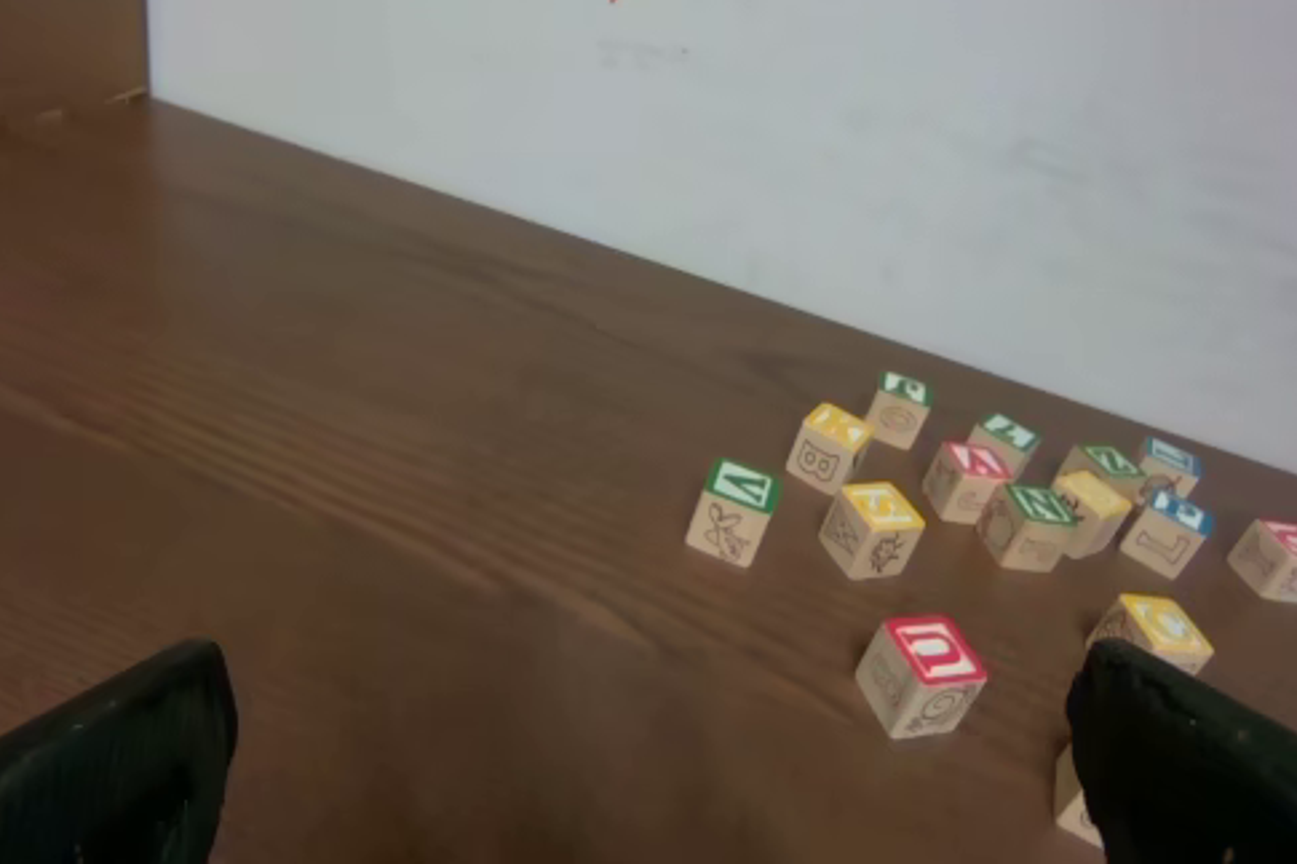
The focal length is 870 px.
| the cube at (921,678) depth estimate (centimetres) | 30 |
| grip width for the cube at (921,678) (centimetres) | 4 |
